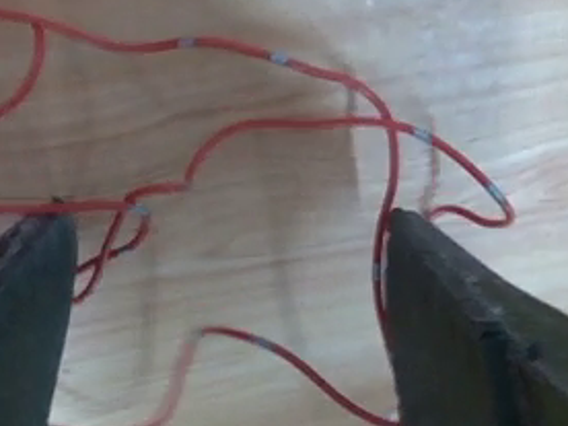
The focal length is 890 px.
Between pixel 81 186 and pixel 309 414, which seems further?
pixel 309 414

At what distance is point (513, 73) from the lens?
0.155 metres

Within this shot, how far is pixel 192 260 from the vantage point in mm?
163

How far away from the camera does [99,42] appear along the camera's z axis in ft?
0.455

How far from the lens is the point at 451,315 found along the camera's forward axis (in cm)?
10.6

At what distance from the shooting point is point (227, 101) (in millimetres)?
148

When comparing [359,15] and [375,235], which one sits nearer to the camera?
[359,15]

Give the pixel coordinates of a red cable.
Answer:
(169, 48)

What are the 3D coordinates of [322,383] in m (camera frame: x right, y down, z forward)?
(0.007, 0.034, 0.183)

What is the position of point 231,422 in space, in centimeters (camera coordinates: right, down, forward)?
(-1.1, 4.2, 18.4)

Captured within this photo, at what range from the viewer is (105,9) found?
13.6cm

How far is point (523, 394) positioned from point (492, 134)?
0.282 ft

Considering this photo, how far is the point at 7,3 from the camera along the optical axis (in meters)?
0.133

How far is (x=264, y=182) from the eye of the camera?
0.157m

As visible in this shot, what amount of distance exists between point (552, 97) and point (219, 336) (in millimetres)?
76

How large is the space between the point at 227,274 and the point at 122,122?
3.6 cm

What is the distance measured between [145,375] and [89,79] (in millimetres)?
62

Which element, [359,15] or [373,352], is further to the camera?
[373,352]
